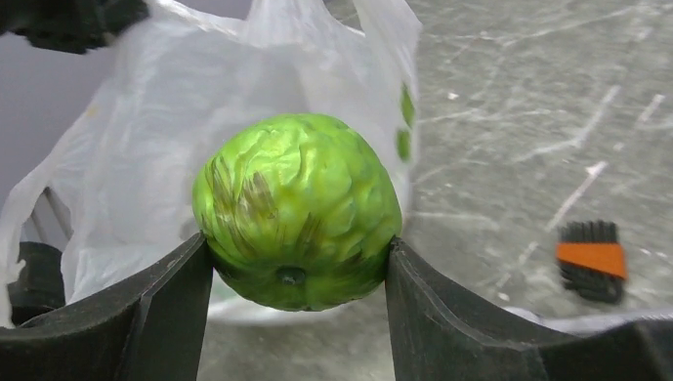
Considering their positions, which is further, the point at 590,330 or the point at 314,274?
the point at 590,330

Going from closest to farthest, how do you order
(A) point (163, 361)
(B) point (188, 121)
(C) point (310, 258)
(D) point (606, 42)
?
(A) point (163, 361) → (C) point (310, 258) → (B) point (188, 121) → (D) point (606, 42)

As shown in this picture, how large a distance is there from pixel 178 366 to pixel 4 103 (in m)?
0.57

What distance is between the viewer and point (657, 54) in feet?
1.60

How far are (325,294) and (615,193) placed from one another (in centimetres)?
37.0

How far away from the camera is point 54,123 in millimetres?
560

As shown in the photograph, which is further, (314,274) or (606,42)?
(606,42)

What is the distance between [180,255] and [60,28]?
221mm

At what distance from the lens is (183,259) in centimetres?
11.6

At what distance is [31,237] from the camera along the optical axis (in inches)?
21.56

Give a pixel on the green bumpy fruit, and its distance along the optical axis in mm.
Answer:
(297, 209), 120 mm

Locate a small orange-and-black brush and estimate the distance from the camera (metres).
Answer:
(591,258), 0.356 metres

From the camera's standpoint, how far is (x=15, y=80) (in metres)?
0.51

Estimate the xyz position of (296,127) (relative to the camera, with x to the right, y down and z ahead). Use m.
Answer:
(-0.013, -0.019, 0.131)

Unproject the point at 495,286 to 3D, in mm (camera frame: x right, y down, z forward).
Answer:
(136, 83, 370)

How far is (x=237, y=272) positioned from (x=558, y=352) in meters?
0.10

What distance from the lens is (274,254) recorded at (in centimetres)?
12.4

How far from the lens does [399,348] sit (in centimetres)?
12.4

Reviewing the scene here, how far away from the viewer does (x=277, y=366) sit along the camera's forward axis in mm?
370
